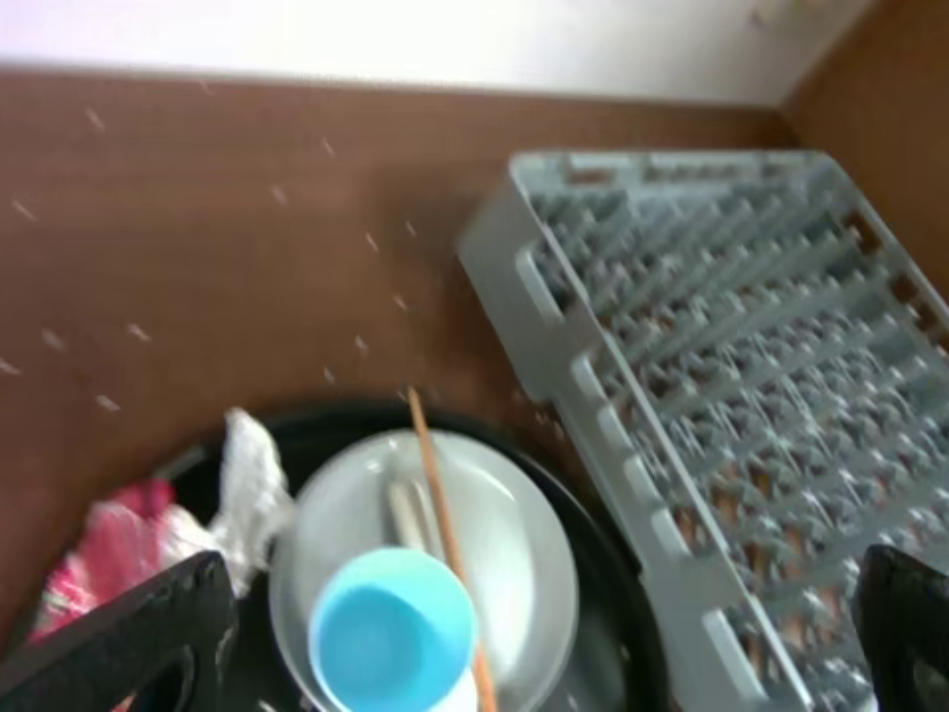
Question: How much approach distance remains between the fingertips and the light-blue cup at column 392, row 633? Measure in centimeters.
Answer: Around 15.4 centimeters

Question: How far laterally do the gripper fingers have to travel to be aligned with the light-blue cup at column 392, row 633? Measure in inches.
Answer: 3.1 inches to the left

